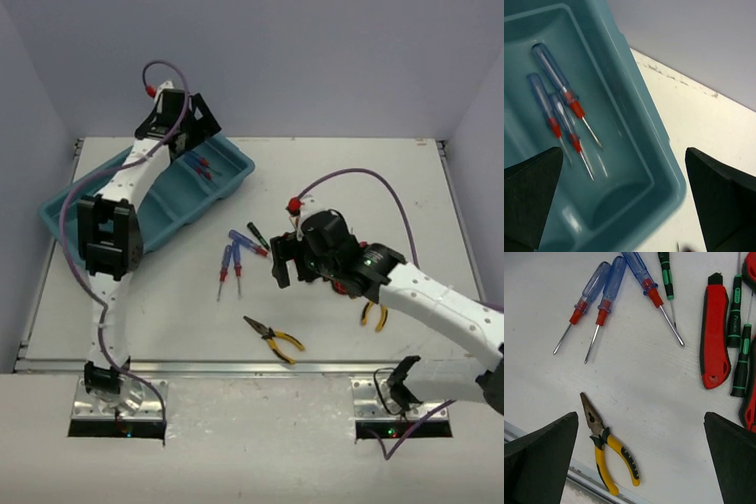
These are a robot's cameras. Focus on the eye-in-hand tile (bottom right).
Input: how long is the thing, the red-handled tools located at (714, 333)
(Unit: centimetres) Just the number.
Output: 15.5
Input: Calculate the distance from the red-handled tools located at (714, 333) to the loose blue screwdrivers located at (605, 284). (Unit: centimetres) Just the number.
Output: 17.5
Input: How wide do my fingers need to spread to hold the red-handled tools located at (714, 333) (centimetres)? Just the number.
Output: 3.3
Input: i need the depth for the red-handled tools located at (714, 333)
(Unit: centimetres) Just the number.
Output: 28.1
